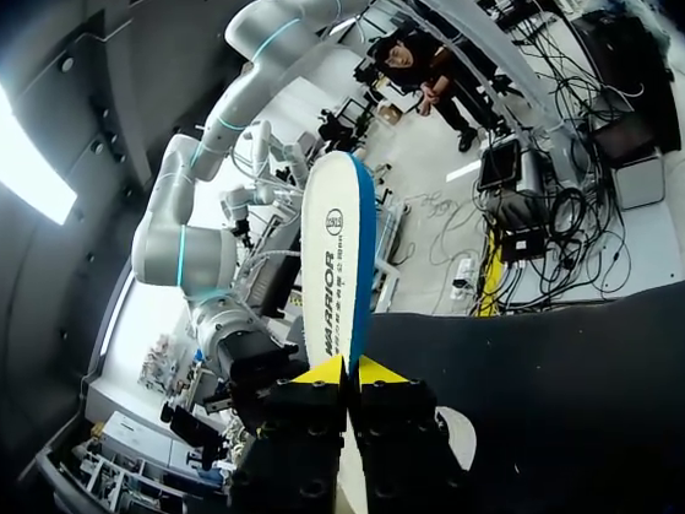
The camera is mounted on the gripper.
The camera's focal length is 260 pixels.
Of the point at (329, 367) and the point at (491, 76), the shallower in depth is the point at (329, 367).
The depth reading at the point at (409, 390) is 0.08 m.
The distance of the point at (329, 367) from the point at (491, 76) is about 2.00 m.
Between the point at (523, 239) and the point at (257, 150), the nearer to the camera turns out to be the point at (523, 239).
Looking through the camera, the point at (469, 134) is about 1.71 m away.
